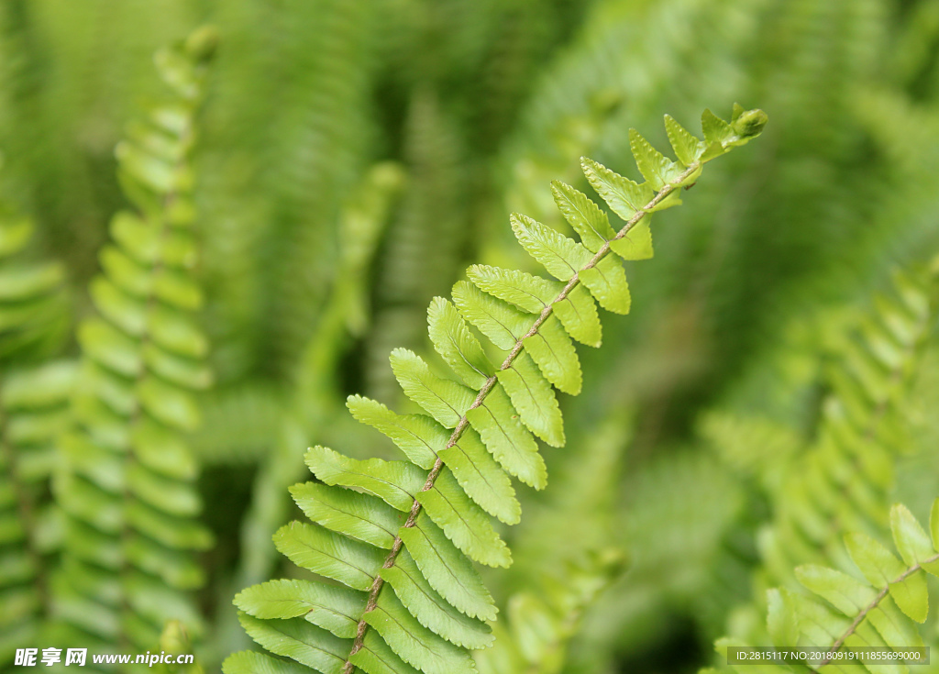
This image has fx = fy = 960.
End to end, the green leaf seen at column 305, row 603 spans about 3.1 cm.
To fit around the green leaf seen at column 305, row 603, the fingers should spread 0.9 cm.
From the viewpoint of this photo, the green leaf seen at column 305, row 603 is 23.1 cm away.
